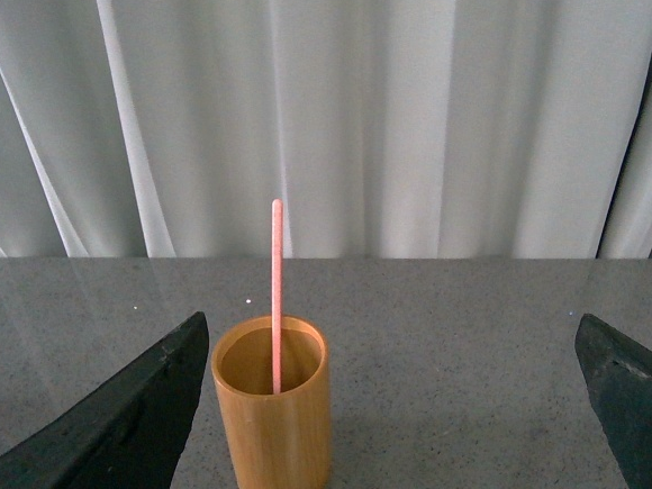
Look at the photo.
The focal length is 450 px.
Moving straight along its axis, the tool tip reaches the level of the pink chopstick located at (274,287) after nineteen centimetres.
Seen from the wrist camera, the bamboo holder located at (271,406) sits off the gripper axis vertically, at seventeen centimetres down.
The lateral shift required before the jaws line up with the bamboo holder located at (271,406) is six centimetres to the left.
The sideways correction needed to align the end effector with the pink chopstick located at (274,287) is six centimetres to the left.
